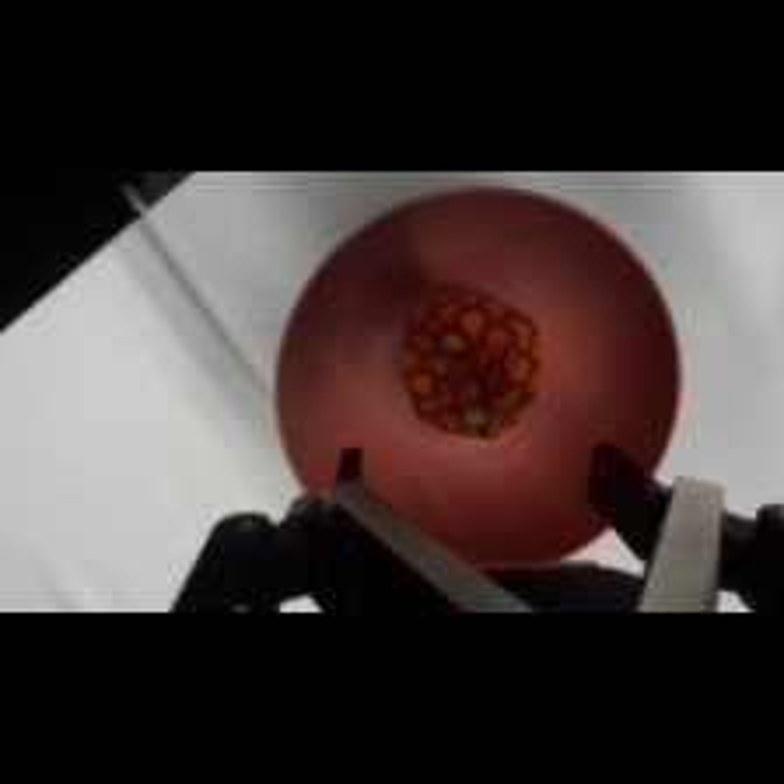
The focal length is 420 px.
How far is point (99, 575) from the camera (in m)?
0.279
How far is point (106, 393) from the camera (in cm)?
25.0
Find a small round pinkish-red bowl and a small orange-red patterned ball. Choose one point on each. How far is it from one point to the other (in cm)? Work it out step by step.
Small round pinkish-red bowl: at (351, 299), depth: about 20.8 cm
Small orange-red patterned ball: at (470, 362), depth: about 22.6 cm
Difference in the image plane: about 6.8 cm
Depth difference = 22.6 - 20.8 = 1.8 cm
Total distance = sqrt(difference in the image plane^2 + depth difference^2) = sqrt(6.8^2 + 1.8^2) = 7.0 cm
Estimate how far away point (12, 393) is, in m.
0.252
